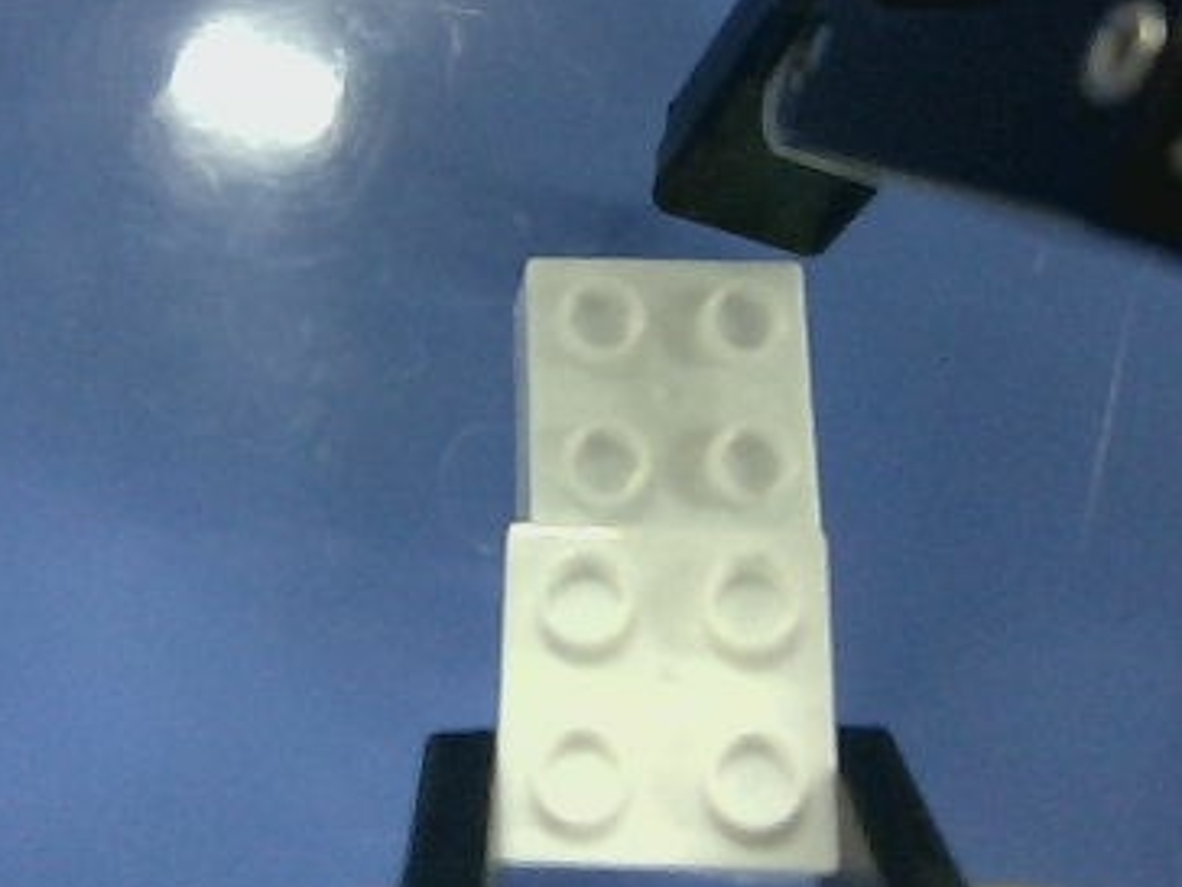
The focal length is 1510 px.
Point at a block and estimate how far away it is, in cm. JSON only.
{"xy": [664, 385], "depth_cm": 16.1}
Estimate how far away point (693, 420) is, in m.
0.160
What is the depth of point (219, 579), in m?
0.176
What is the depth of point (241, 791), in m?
0.169
